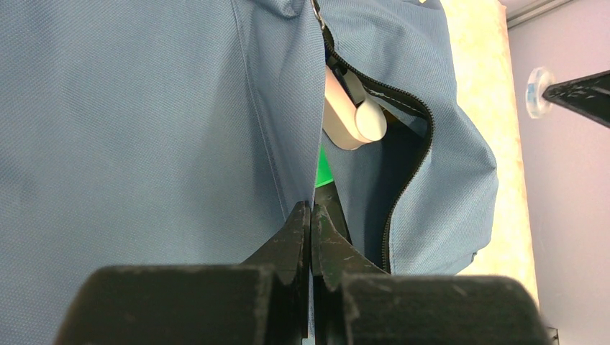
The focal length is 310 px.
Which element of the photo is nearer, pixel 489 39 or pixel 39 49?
pixel 39 49

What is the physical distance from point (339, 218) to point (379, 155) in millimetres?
58

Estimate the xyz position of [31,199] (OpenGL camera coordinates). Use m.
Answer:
(-0.128, -0.012, -0.141)

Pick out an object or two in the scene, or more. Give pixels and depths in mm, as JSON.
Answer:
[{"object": "white cylinder", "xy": [353, 115], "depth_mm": 200}, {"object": "blue cloth", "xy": [144, 108], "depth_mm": 168}]

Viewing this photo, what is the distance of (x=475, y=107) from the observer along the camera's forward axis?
0.577m

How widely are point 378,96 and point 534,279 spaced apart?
67.3 cm

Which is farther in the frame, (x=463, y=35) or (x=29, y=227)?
(x=463, y=35)

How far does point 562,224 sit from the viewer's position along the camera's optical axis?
66.4 centimetres

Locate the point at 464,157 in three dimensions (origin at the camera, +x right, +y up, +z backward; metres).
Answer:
(0.099, 0.010, -0.199)

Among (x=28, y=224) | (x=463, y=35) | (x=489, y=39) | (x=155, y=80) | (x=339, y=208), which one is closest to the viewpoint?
(x=28, y=224)

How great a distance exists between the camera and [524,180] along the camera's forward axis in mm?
672

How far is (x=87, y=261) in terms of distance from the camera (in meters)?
0.147

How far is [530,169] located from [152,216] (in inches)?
32.14

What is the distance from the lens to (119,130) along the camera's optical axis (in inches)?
6.39

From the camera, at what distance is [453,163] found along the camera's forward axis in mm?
201

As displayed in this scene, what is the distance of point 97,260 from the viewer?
0.150m

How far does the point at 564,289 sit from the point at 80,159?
0.865 meters

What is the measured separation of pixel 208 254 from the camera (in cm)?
17.9
